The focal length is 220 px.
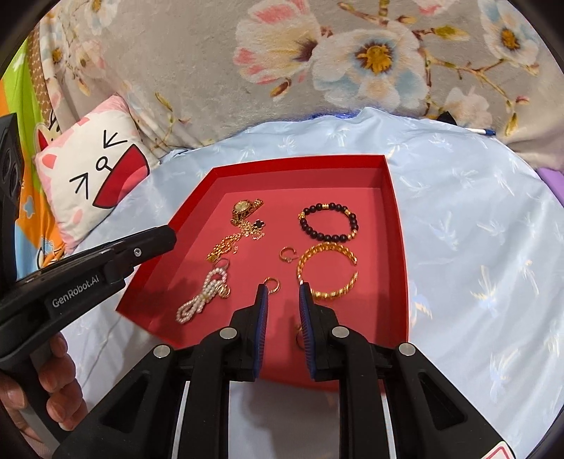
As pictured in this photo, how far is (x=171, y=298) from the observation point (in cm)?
21.7

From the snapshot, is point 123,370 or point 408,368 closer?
point 408,368

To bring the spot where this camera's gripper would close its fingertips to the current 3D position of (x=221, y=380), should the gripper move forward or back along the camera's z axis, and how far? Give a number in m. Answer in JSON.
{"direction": "back", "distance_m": 0.073}

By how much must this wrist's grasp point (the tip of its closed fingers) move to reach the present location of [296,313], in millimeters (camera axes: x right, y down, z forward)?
(10, 28, 50)

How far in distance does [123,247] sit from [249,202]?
18.9cm

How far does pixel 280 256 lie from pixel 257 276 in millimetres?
31

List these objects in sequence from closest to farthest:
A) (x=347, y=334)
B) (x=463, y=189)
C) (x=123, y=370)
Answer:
(x=347, y=334) < (x=123, y=370) < (x=463, y=189)

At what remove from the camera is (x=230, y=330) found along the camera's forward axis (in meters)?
0.080

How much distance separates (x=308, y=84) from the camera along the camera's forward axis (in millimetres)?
347

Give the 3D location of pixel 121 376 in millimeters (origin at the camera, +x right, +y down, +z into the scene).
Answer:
(-179, 153, 153)

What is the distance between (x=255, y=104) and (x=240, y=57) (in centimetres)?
11.8

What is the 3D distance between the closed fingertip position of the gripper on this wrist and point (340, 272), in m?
0.083

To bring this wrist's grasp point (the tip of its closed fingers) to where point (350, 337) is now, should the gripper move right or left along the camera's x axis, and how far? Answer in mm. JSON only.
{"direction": "right", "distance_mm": 25}

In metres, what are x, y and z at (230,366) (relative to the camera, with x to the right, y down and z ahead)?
(-0.019, 0.045, 0.066)

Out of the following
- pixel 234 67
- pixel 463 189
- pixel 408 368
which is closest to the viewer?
pixel 408 368

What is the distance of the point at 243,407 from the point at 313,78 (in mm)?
487

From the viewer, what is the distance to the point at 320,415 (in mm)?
116

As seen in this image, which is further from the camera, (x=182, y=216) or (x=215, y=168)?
(x=215, y=168)

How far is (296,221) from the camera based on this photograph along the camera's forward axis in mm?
255

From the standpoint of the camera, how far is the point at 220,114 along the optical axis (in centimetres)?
43.6

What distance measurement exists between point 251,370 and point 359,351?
0.039 m

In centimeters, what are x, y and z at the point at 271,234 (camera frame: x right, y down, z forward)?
(-1.4, -0.4, 25.0)

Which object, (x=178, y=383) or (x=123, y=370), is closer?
(x=178, y=383)

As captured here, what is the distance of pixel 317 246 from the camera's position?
216 mm

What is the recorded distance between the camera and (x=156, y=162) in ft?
1.651

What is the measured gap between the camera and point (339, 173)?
0.858ft

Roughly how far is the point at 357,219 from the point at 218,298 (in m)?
0.171
